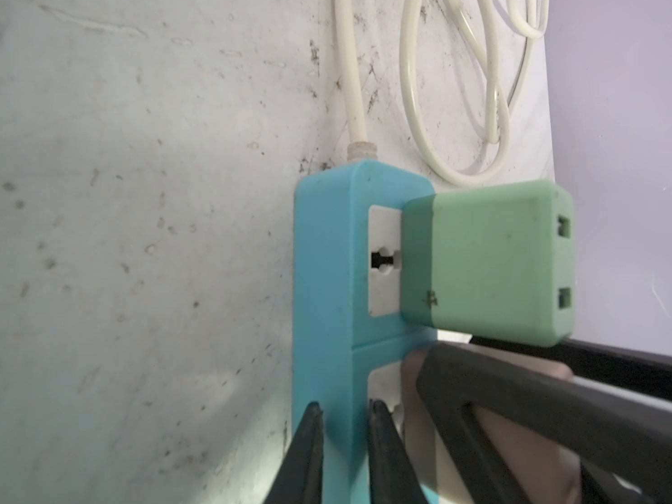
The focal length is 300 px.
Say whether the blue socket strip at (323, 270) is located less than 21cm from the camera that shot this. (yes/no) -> Yes
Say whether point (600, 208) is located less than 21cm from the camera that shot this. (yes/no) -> No
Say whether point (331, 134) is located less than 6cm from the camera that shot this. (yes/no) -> No
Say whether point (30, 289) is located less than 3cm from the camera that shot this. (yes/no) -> No
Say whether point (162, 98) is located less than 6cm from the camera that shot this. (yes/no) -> No
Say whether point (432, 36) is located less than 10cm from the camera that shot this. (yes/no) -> No
